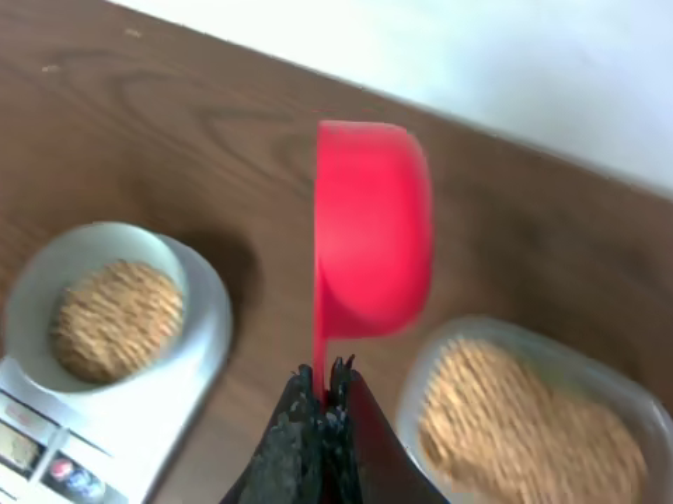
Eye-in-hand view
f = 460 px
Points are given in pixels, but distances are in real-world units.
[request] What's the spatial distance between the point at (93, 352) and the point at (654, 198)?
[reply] Approx. 19.5 in.
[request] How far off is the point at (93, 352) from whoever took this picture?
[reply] Approx. 12.3 in.
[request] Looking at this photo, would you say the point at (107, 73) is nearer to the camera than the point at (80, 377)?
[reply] Nope.
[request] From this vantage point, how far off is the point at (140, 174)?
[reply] Approx. 17.0 in.
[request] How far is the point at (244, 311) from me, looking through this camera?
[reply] Approx. 14.9 in.
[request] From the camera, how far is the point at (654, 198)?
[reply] Approx. 17.0 in.
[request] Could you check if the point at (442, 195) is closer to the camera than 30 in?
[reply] Yep.
